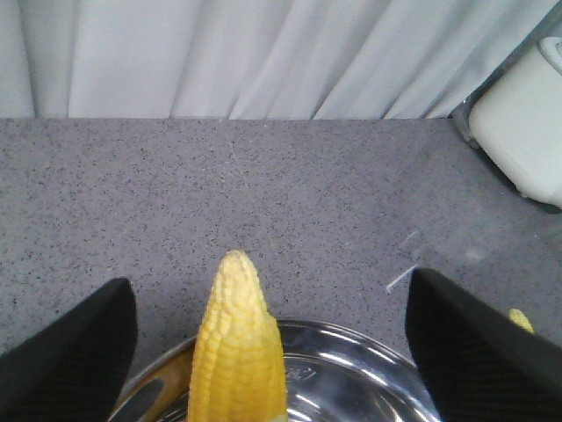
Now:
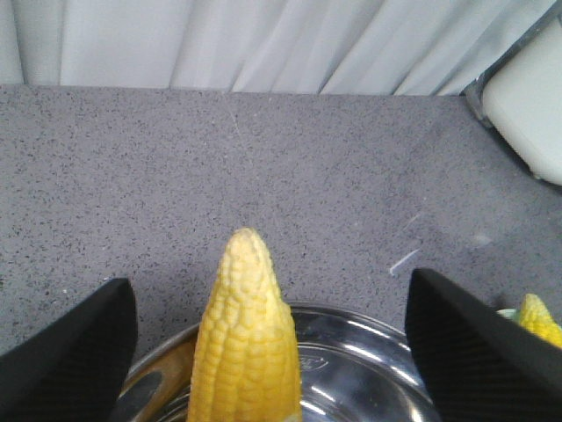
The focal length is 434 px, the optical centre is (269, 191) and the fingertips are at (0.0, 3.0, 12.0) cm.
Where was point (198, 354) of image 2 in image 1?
[196, 362]
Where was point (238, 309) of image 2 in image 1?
[230, 321]
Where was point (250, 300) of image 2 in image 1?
[240, 313]
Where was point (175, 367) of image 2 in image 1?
[175, 375]
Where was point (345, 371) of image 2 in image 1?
[330, 380]
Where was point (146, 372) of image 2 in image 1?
[149, 379]
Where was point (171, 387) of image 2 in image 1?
[172, 393]
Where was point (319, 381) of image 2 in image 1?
[305, 389]
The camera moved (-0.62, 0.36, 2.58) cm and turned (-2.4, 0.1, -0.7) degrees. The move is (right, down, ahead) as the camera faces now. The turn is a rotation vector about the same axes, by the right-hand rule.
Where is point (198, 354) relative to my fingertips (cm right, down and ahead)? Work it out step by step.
Same point in image 1: (196, 362)
Lens distortion: small
Without the rotation = (196, 362) rotated by (2.4, -0.1, 0.7) degrees = (194, 340)
Disparity in y = 340 - 354 = -14 px
Pixels from centre = 340 - 191 = 149 px
Depth = (focal length · move down - pixels from centre · move ahead) / disparity = (434 · 0.36 - 149 · 2.58) / (-14) = (156.24 - 384.42) / (-14) = -228.18 / (-14) = 16.3 cm
Right of the camera = (x - centre x) · depth / focal length = (198 - 269) · 16.3 / 434 = -2.7 cm
Down from the camera = (y - centre y) · depth / focal length = (354 - 191) · 16.3 / 434 = 6.1 cm
Offset = (right, down, depth) - fingertips = (-2.7, 6.1, 16.3) - (0.0, 3.0, 12.0) = (-2.7, 3.1, 4.3) cm
Between the fingers? no
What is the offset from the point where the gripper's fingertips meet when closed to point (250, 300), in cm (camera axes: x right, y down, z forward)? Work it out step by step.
Same point in image 1: (240, 313)
Lens distortion: small
Without the rotation = (240, 313) rotated by (2.4, -0.1, 0.7) degrees = (238, 293)
Disparity in x = 238 - 250 = -12 px
Pixels from centre = 238 - 269 = -31 px
Depth = (focal length · move right - pixels from centre · move ahead) / disparity = (434 · (-0.62) - (-31) · 2.58) / (-12) = (-269.08 - (-79.98)) / (-12) = -189.1 / (-12) = 15.8 cm
Right of the camera = (x - centre x) · depth / focal length = (250 - 269) · 15.8 / 434 = -0.7 cm
Down from the camera = (y - centre y) · depth / focal length = (300 - 191) · 15.8 / 434 = 4.0 cm
Offset = (right, down, depth) - fingertips = (-0.7, 4.0, 15.8) - (0.0, 3.0, 12.0) = (-0.7, 1.0, 3.8) cm
Between the fingers? no
